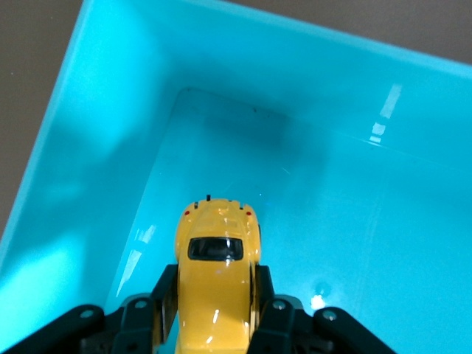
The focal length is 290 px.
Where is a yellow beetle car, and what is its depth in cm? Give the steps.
Location: (218, 231)
Opposite edges: (178, 274), (254, 274)
Apparent size = 254 - 178 = 76 px
True size ≈ 3.8 cm
Depth = focal length · true size / apparent size = 290 · 3.8 / 76 = 14.5 cm
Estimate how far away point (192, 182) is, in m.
0.216
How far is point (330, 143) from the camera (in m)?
0.204
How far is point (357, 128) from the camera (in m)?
0.189
